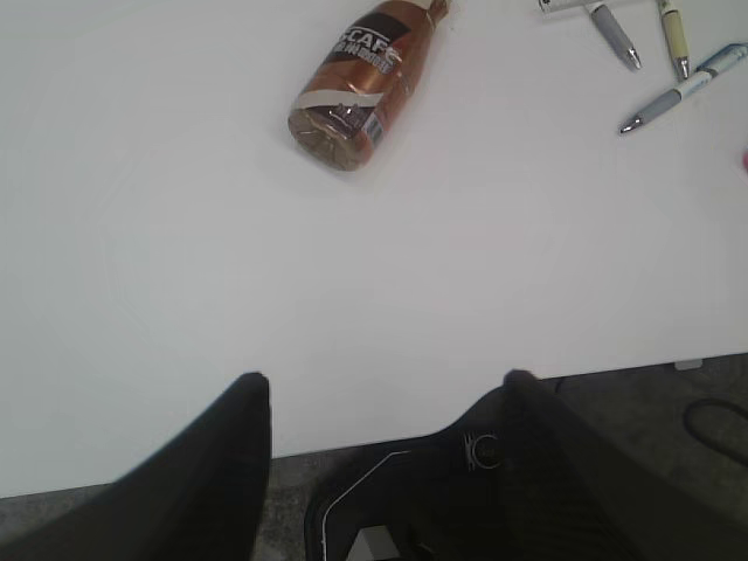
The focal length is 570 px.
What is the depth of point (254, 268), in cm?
36.7
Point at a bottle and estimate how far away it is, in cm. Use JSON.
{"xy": [348, 105], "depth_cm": 33.7}
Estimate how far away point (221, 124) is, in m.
0.38
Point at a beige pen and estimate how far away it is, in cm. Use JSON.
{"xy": [676, 32], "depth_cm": 44.3}
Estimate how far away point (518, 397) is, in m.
0.10
